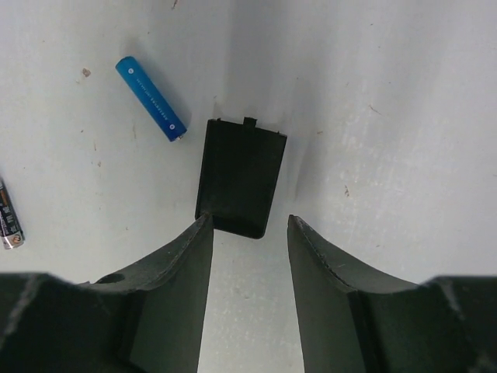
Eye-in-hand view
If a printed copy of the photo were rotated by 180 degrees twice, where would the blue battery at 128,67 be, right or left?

left

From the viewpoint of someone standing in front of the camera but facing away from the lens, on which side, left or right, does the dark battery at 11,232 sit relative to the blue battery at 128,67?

left

